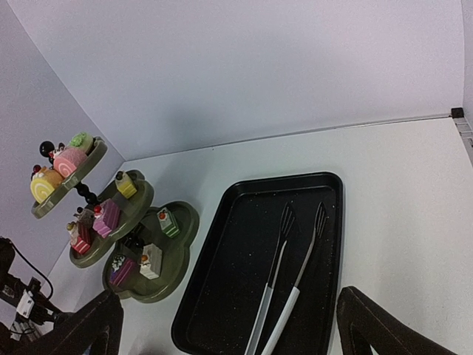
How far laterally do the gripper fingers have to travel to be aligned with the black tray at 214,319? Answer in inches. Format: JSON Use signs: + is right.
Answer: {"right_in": -1}
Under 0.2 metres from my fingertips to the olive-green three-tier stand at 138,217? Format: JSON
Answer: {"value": false}
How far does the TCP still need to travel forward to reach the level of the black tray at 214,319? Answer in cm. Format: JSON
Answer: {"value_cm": 16}
